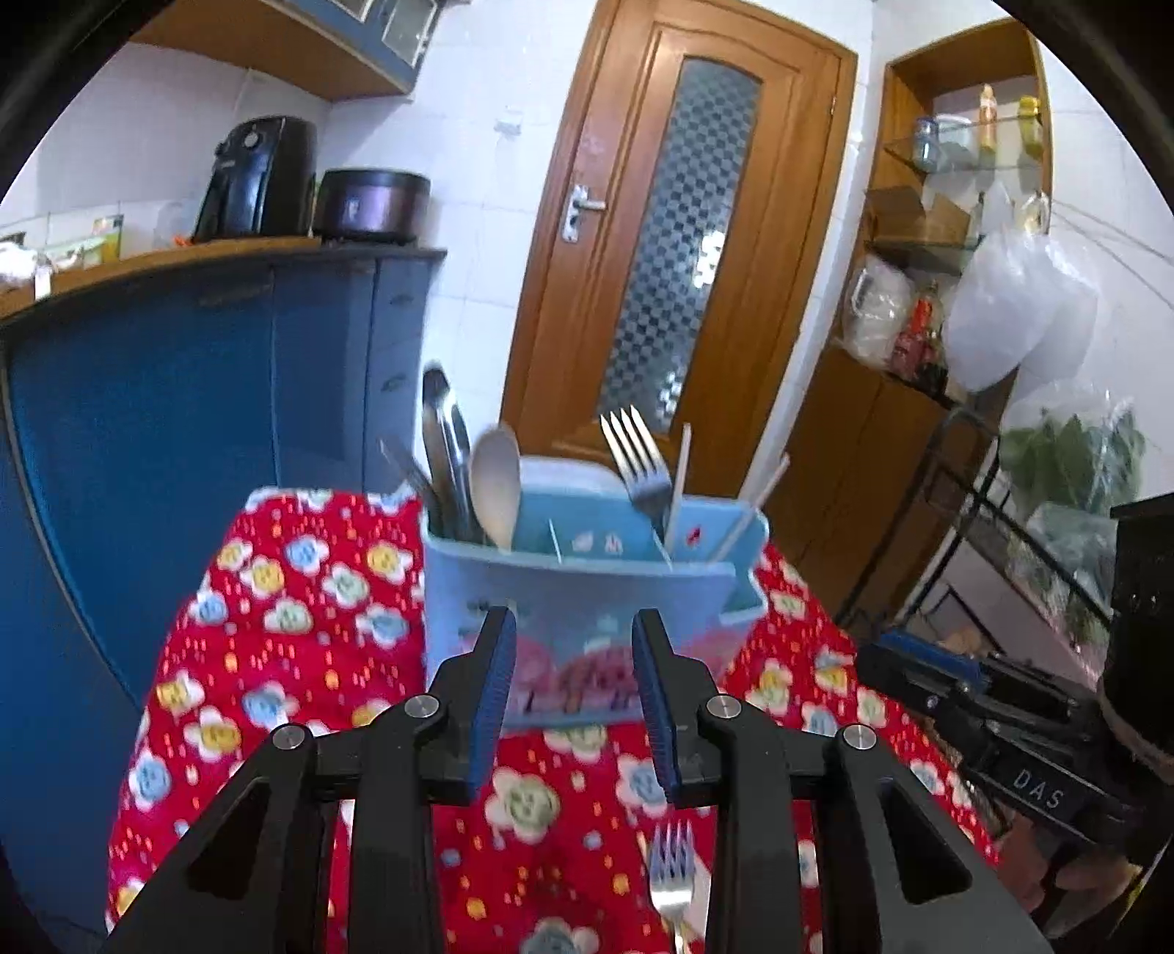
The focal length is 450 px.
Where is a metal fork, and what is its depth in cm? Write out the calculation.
Pixel: (646, 475)
Edges: (623, 481), (665, 463)
Apparent span = sqrt((665 - 623)^2 + (481 - 463)^2) = 46 px
Actual span: about 2.6 cm
Distance = focal length * actual span / apparent span = 450 * 2.6 / 46 = 25.4 cm
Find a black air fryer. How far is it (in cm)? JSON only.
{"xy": [263, 173], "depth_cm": 52.1}
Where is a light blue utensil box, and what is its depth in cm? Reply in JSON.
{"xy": [572, 571], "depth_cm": 18.8}
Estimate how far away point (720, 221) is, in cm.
113.2
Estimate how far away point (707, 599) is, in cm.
21.6
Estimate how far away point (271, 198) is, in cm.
56.8
